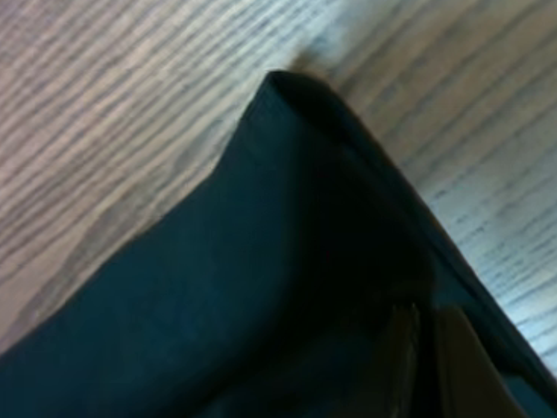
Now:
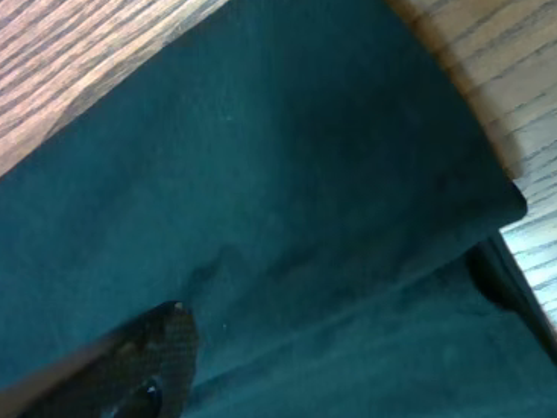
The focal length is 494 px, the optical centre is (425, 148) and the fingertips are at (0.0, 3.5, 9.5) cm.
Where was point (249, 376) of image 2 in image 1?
out of view
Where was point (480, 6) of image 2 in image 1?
[459, 100]
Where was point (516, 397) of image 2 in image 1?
out of view
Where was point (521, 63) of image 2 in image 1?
[503, 145]
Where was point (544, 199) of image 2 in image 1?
[541, 267]
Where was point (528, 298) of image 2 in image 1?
[536, 365]
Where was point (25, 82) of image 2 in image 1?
[48, 211]
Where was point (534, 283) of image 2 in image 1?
[543, 349]
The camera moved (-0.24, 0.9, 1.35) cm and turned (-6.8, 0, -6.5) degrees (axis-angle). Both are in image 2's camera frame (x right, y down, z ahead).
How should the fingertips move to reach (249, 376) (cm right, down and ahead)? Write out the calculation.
Same point in image 1: out of view, so can't triangulate
Depth ≈ 21.7 cm
Right of the camera = (x - centre x) · depth / focal length = (249 - 425) · 21.7 / 494 = -7.7 cm
Down from the camera = (y - centre y) · depth / focal length = (376 - 148) · 21.7 / 494 = 10.0 cm
From the fingertips = (right, down, depth) - fingertips = (-7.7, 10.0, 21.7) - (0.0, 3.5, 9.5) = (-7.7, 6.5, 12.2) cm
Would the fingertips close on that exact spot? no
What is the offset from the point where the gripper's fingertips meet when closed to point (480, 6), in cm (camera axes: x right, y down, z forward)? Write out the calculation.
Same point in image 1: (459, 100)
Lens distortion: small
Corrected for the turn = (459, 100) rotated by (6.8, 0, 6.5) degrees = (468, 44)
Parallax in y = 44 - 6 = 38 px
Pixels from centre = 44 - 148 = -104 px
Depth = (focal length · move down - pixels from centre · move ahead) / parallax = (494 · 0.9 - (-104) · 1.35) / 38 = (444.6 - (-140.4)) / 38 = 585 / 38 = 15.4 cm
Right of the camera = (x - centre x) · depth / focal length = (480 - 425) · 15.4 / 494 = 1.7 cm
Down from the camera = (y - centre y) · depth / focal length = (6 - 148) · 15.4 / 494 = -4.4 cm
From the fingertips = (right, down, depth) - fingertips = (1.7, -4.4, 15.4) - (0.0, 3.5, 9.5) = (1.7, -7.9, 5.9) cm
Would the fingertips close on that exact spot? no
